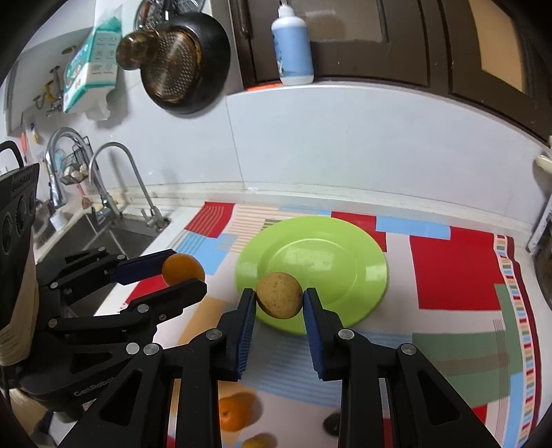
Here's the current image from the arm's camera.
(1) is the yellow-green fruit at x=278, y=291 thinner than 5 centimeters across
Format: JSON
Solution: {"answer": true}
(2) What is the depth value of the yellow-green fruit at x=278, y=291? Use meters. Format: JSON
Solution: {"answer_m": 0.11}
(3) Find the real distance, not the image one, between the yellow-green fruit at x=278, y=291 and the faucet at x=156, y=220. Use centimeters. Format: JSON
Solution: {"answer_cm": 46}
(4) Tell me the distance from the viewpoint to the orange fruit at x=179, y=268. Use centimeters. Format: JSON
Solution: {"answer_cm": 13}
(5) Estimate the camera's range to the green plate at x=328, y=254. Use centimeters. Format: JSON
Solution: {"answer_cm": 32}
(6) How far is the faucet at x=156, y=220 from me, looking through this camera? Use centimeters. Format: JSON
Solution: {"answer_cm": 46}
